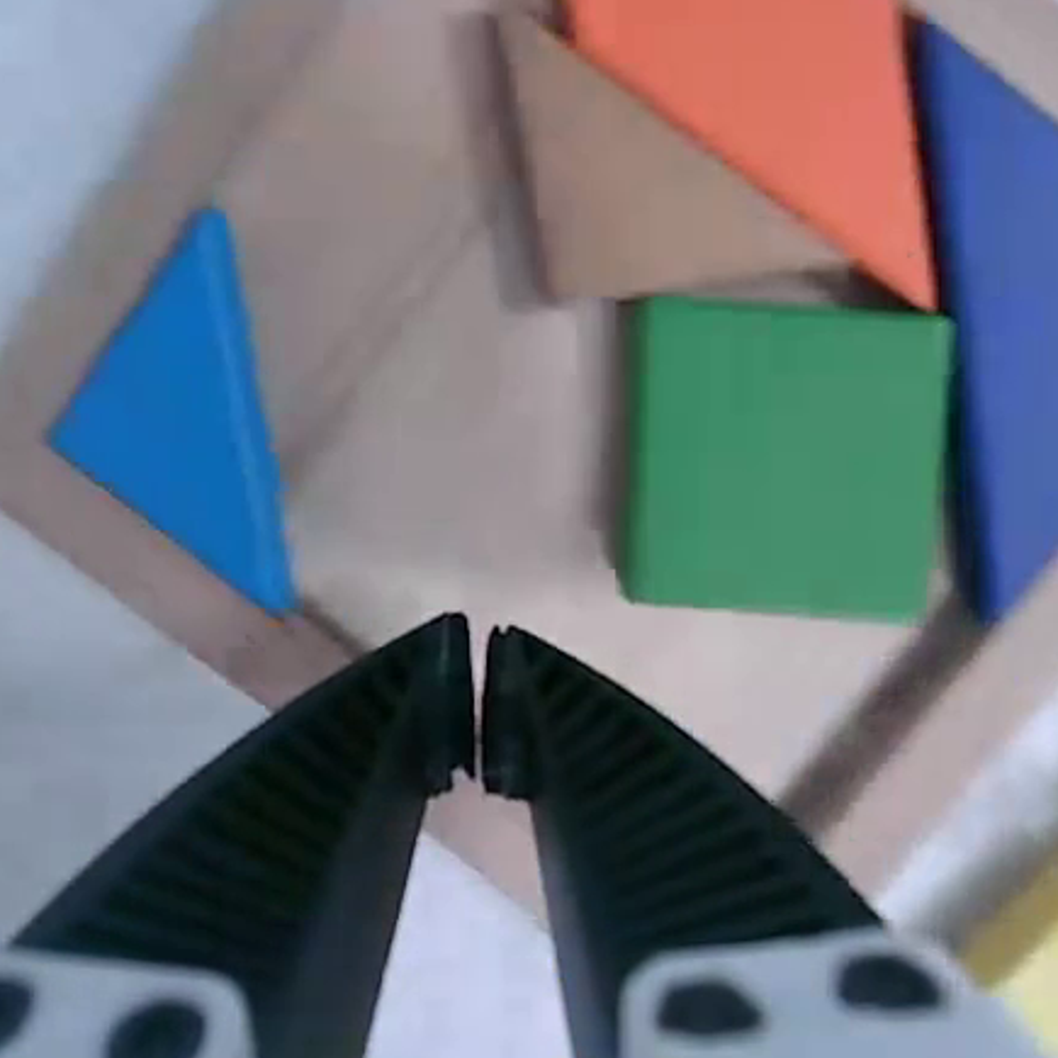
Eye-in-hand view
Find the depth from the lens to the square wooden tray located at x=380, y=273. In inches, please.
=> Approx. 5.2 inches.
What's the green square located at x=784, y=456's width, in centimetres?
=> Approx. 3.7 centimetres.
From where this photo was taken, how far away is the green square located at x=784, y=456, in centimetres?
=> Approx. 12.6 centimetres.
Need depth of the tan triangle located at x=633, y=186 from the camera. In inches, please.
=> Approx. 4.9 inches.
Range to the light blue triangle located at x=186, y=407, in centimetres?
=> Approx. 13.0 centimetres.
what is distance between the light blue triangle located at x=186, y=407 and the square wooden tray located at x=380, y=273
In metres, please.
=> Approx. 0.028 metres.
